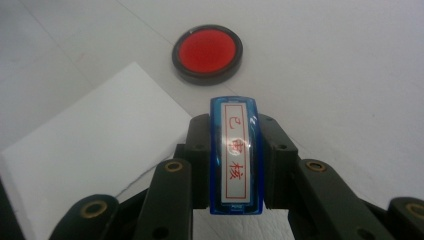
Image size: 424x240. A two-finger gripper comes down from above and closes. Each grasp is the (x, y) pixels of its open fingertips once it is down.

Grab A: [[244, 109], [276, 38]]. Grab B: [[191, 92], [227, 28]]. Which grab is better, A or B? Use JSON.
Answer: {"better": "B", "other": "misses"}

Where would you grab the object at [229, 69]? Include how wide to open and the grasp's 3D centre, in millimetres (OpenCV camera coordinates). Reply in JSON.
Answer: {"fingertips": [[164, 65], [252, 48]], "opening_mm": 90, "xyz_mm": [-4, -63, 219]}

